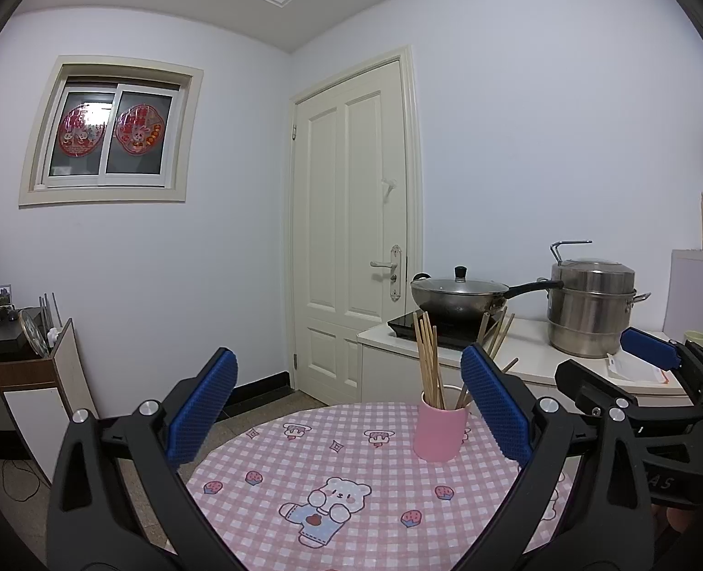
Looking through the camera, the point at (472, 263) is about 1048 mm away.
Looking through the camera, the point at (226, 263) is about 1558 mm away.
Looking through the camera, the point at (412, 182) is about 1163 mm away.
